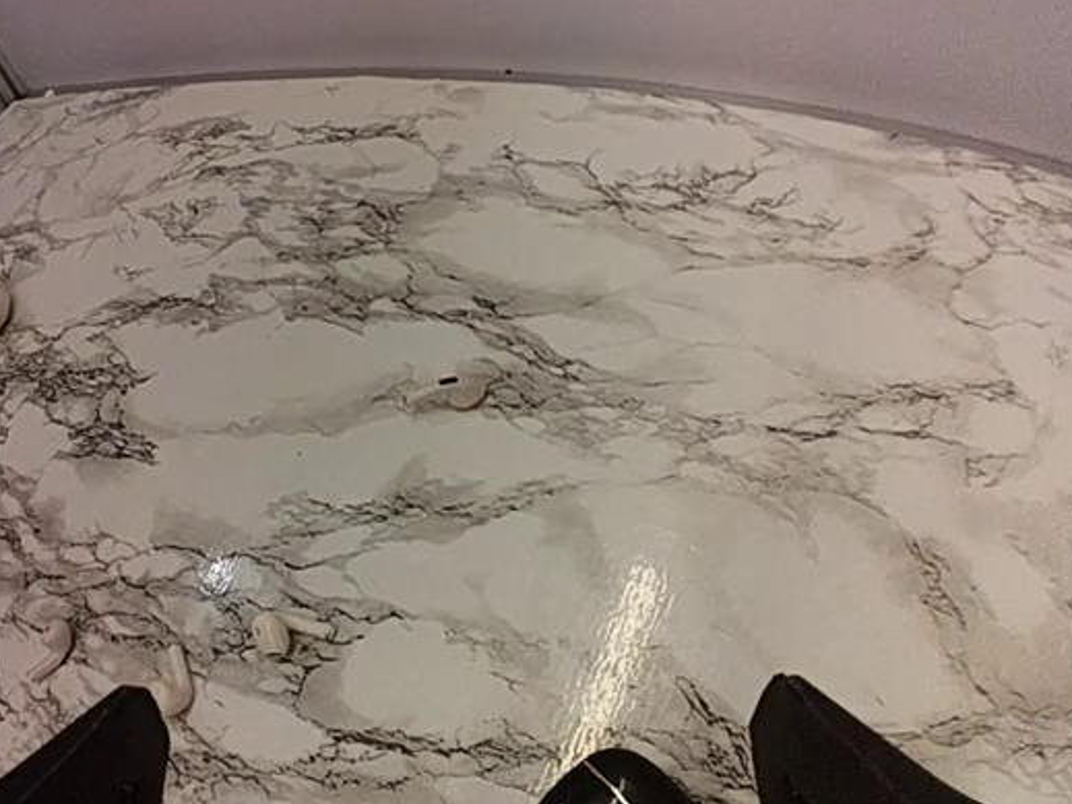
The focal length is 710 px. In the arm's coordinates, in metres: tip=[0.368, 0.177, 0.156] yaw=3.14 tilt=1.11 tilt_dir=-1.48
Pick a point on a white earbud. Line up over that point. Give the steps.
White earbud: pixel (172, 689)
Going straight down, the gripper lands at: (543, 789)
Gap right in the picture ≈ -0.142 m
Gap up in the picture ≈ 0.036 m
Picture right, in the arm's axes = (cos(yaw), sin(yaw)) = (cos(3.14), sin(3.14)) = (-1.000, 0.002)
Picture up, in the arm's axes = (-sin(yaw), cos(yaw)) = (-0.002, -1.000)
Move = gap right × picture right + gap up × picture up = -0.142 × (-1.000, 0.002) + 0.036 × (-0.002, -1.000) = (0.142, -0.036) m
New position = tip + move = (0.368, 0.177) + (0.142, -0.036) = (0.510, 0.141) m
Distance to move = √(0.142² + (-0.036)²) = 0.146 m
Already lined up (within 0.02 m)? 0.146 ≥ 0.02, so no
